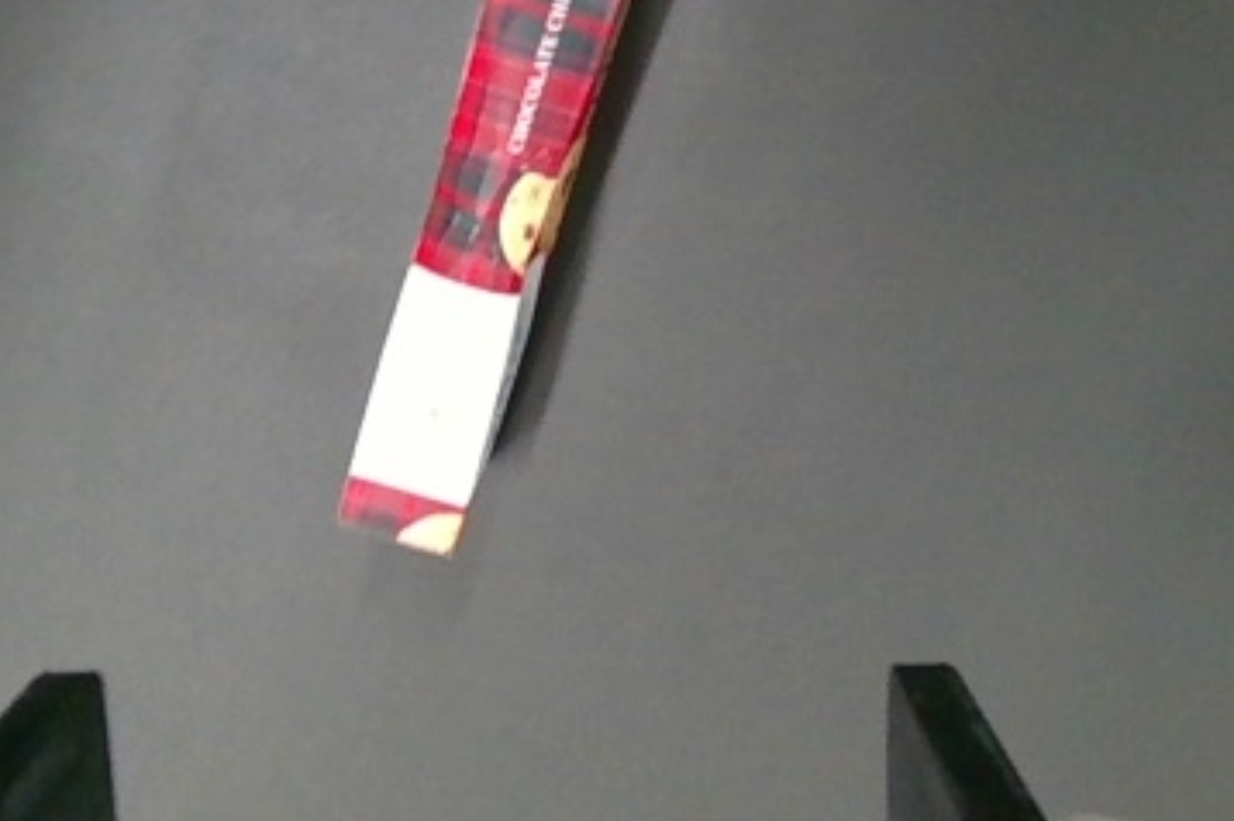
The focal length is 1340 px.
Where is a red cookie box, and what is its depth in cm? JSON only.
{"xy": [511, 174], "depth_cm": 40.1}
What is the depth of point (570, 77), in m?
0.40
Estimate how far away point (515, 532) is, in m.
0.52
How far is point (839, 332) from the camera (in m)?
0.50
